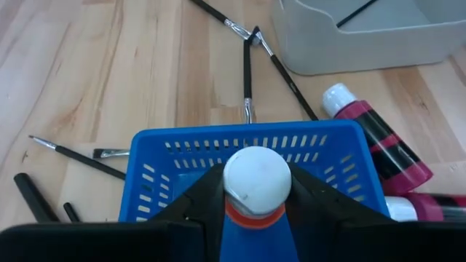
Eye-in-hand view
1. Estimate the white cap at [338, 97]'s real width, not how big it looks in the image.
Roughly 1.0 inches.
